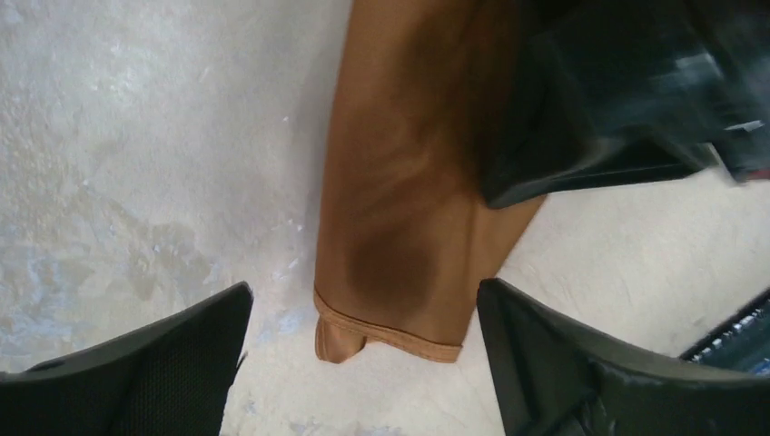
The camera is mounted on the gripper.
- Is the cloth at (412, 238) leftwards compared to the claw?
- no
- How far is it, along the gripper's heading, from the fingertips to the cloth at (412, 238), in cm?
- 2.6 centimeters
